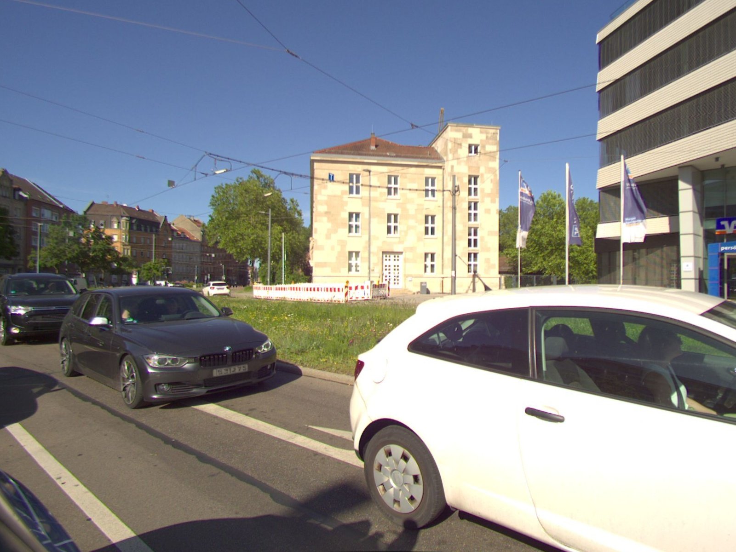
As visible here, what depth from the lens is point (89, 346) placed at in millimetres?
6323

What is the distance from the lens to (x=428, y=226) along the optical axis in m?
43.3

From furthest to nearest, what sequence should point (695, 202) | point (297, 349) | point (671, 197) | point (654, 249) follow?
1. point (654, 249)
2. point (671, 197)
3. point (695, 202)
4. point (297, 349)

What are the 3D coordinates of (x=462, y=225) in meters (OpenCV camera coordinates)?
(8.77, -4.52, 42.00)

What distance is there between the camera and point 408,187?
141ft

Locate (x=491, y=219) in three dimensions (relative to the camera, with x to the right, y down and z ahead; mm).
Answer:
(11586, -5166, 42335)

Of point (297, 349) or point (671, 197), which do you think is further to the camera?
point (671, 197)

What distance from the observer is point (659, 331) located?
2419mm

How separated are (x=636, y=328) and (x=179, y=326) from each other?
204 inches

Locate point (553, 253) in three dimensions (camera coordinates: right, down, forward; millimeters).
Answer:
(27836, -3336, 67714)

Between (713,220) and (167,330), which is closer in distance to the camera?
(167,330)

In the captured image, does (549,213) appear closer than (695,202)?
No

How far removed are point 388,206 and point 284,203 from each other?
98.9 feet

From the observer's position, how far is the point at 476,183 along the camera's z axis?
42465 millimetres

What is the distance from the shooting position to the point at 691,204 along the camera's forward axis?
2717 cm

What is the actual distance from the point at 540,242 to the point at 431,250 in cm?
2773

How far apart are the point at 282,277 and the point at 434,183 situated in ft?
62.5

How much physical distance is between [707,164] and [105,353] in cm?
3275

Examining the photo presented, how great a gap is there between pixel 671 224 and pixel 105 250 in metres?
74.7

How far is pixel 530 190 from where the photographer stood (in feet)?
78.0

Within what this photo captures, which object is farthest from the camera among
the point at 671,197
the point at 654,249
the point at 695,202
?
the point at 654,249

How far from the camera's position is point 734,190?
1078 inches

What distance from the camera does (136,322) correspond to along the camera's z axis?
7.15 metres
